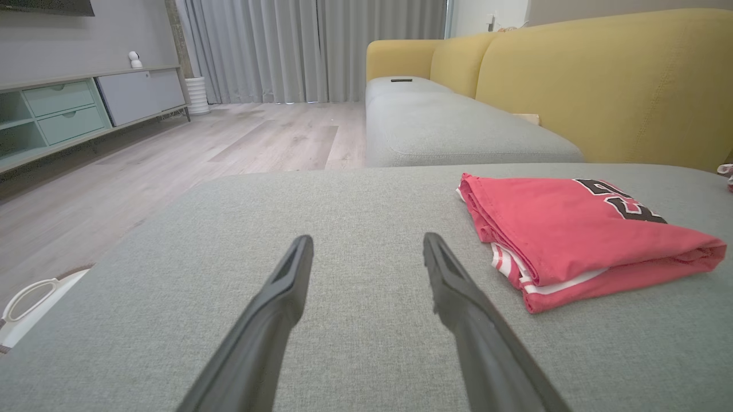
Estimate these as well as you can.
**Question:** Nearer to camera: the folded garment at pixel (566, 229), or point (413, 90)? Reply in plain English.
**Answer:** It's the folded garment at pixel (566, 229).

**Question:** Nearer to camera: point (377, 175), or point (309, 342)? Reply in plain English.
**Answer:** It's point (309, 342).

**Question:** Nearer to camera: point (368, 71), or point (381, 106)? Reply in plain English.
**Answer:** It's point (381, 106).

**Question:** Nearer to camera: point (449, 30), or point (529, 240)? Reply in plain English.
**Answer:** It's point (529, 240).

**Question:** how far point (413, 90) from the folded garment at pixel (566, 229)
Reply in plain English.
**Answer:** About 1489 mm apart.

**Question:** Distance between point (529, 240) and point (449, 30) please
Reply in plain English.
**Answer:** roughly 3603 mm

